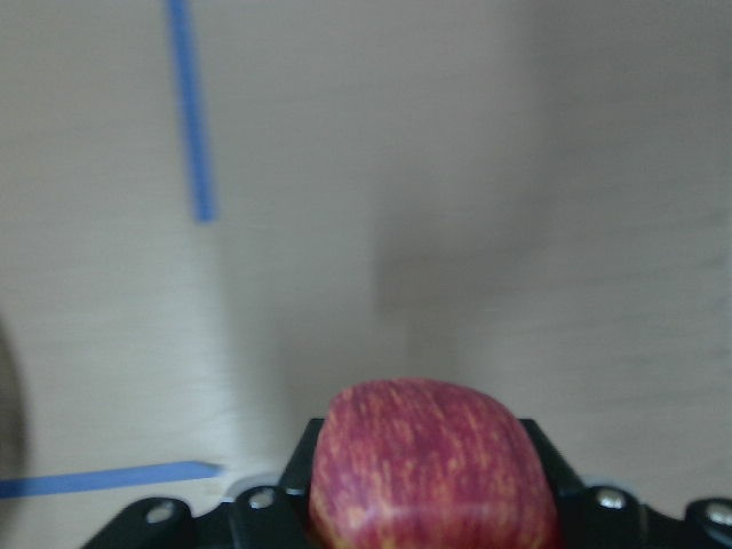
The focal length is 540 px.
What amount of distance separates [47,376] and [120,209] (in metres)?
0.094

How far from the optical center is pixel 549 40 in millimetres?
236

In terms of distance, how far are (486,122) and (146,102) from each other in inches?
6.17

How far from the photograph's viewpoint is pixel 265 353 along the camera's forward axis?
27.0 cm

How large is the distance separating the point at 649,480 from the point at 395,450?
0.230 metres

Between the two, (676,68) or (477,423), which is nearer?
(477,423)

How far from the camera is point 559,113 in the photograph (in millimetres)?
243

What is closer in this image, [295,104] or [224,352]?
[295,104]

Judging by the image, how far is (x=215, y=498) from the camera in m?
0.280

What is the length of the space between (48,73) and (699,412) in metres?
0.354

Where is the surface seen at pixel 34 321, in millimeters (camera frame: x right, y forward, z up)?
(-169, 264, -24)

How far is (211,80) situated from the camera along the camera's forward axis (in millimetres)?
242

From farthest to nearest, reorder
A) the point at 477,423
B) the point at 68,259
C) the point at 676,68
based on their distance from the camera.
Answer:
the point at 68,259 > the point at 676,68 > the point at 477,423

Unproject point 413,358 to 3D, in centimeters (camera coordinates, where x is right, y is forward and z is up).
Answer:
(1.9, 26.8, -4.2)

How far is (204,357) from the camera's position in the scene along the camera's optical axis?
0.270 meters

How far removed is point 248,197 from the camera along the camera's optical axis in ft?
0.834

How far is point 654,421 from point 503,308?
98 mm

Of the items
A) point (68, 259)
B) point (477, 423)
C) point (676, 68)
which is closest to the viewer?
point (477, 423)

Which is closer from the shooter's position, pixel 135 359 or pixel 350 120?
pixel 350 120

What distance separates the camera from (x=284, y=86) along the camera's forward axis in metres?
0.242

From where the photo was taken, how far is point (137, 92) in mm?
245

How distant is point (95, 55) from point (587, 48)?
0.222 metres

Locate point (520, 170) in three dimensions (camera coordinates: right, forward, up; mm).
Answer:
(68, 249, 48)
